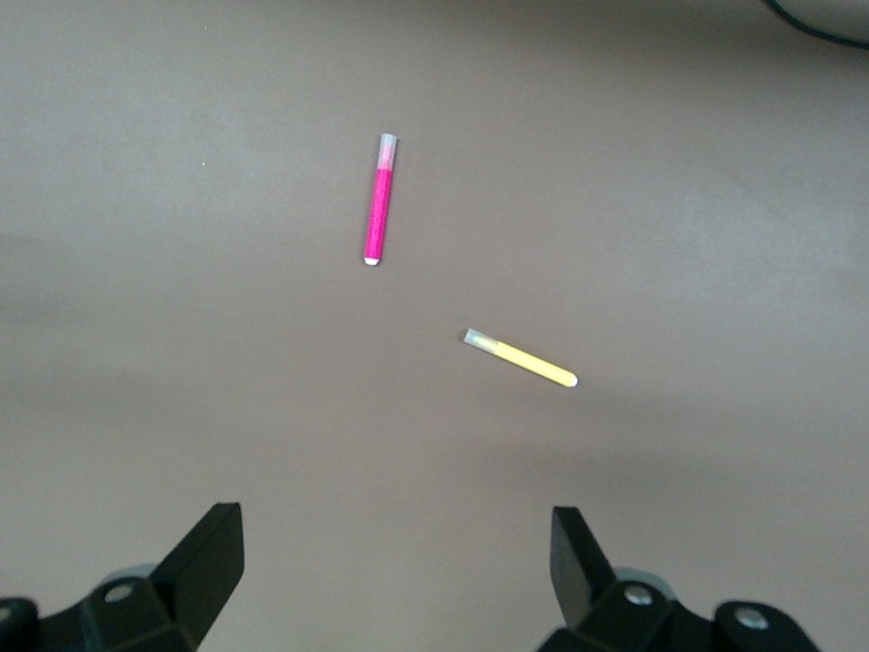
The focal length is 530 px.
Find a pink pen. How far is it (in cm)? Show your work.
Location: (387, 141)
Edge pixels: (371, 264), (389, 134)
Size in the image = √((389 - 371)² + (264 - 134)²) = 131 px
Actual size ≈ 13.3 cm
Depth = focal length · actual size / size in the image = 530 · 13.3 / 131 = 53.8 cm
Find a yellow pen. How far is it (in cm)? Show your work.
Location: (484, 342)
Edge pixels: (465, 334), (577, 383)
Size in the image = √((577 - 465)² + (383 - 334)²) = 122 px
Actual size ≈ 13.5 cm
Depth = focal length · actual size / size in the image = 530 · 13.5 / 122 = 58.6 cm
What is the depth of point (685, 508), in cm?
60.8
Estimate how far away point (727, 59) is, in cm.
53.7
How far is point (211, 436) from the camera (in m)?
0.583
